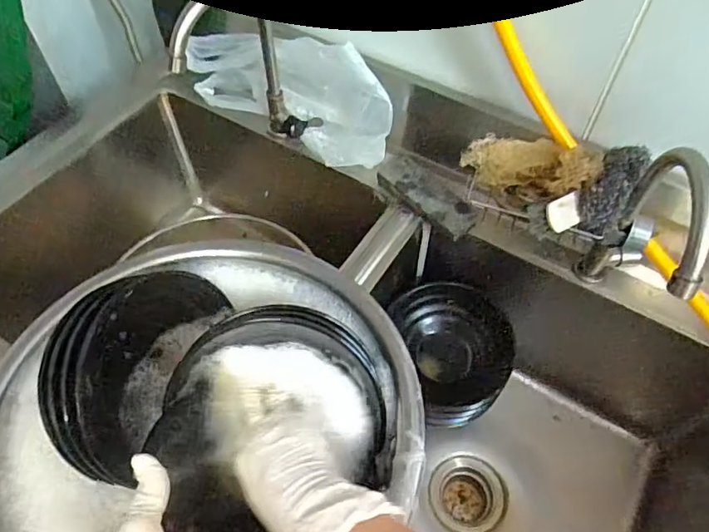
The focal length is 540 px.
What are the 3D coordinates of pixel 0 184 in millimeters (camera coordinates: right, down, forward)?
(-531, -123, 810)

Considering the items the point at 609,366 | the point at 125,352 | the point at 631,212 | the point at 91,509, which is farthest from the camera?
the point at 609,366

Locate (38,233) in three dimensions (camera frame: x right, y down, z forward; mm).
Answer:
(-498, -50, 850)

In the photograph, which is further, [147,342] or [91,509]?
[147,342]

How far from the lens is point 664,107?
0.62 meters

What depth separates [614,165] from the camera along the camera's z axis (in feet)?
1.90

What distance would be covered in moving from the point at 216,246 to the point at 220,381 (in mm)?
144

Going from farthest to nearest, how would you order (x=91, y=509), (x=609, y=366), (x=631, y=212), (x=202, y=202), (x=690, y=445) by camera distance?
1. (x=202, y=202)
2. (x=609, y=366)
3. (x=690, y=445)
4. (x=631, y=212)
5. (x=91, y=509)

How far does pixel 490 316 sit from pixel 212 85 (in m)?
0.57

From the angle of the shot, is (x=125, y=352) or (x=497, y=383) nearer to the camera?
(x=125, y=352)

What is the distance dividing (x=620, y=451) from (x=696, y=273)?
0.46 metres

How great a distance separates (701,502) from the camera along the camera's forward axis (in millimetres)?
682

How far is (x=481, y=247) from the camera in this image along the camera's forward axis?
79.0 centimetres

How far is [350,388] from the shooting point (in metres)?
0.50

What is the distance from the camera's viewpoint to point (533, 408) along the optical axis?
887mm

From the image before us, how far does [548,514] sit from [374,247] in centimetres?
52.5

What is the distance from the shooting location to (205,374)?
0.51 metres

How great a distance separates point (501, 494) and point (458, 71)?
60.8 centimetres

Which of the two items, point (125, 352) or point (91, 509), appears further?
point (125, 352)

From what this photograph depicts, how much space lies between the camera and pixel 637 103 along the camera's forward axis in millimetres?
642

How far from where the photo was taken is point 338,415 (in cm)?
49.8

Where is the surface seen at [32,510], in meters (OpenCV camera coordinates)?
(-0.267, 0.203, 0.447)

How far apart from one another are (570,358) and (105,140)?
84.7 centimetres
